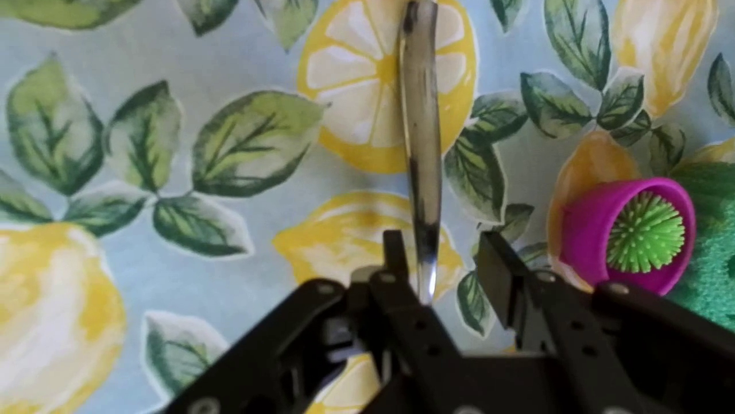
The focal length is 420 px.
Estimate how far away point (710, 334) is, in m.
0.10
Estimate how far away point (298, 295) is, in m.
0.12
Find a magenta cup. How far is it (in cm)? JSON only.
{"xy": [583, 236], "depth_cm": 19.1}
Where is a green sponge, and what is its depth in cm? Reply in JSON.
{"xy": [712, 248], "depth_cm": 19.8}
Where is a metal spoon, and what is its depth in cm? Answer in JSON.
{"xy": [424, 144], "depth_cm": 16.9}
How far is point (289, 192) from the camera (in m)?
0.16
